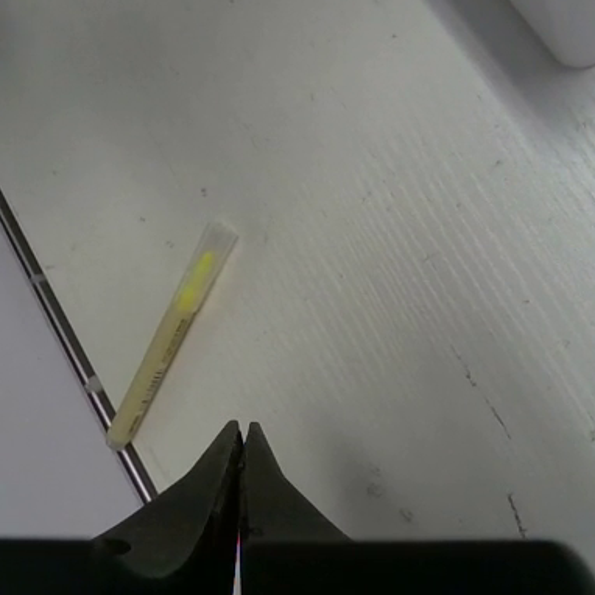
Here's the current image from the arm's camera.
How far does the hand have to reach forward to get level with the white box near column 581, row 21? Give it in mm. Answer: 116
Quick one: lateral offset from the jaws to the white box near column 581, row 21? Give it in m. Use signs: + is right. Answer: +0.100
